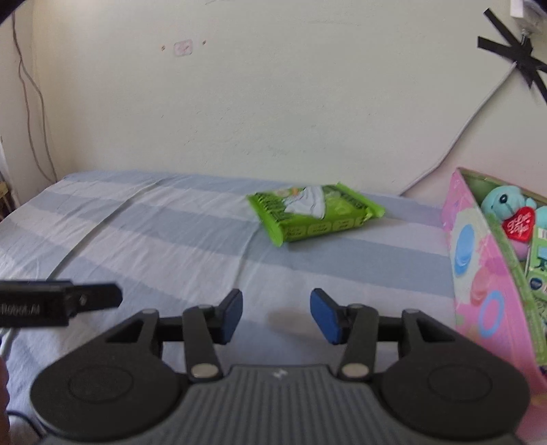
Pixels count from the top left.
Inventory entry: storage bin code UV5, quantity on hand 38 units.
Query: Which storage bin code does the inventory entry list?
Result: The entry lists storage bin code UV5.
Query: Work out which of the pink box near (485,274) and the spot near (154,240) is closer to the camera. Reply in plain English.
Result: The pink box is nearer the lens.
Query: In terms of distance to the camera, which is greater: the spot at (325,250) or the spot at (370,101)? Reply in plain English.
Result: The spot at (370,101) sits farther back.
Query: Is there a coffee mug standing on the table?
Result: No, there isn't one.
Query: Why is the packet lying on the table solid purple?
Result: It isn't purple; the packet is green with a pale patch.
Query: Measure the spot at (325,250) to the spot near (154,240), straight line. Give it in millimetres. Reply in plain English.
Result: It's about 178 mm.
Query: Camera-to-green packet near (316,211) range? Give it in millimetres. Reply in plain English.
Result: Its depth is about 246 mm.
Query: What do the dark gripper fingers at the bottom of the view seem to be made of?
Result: Black plastic or rubber
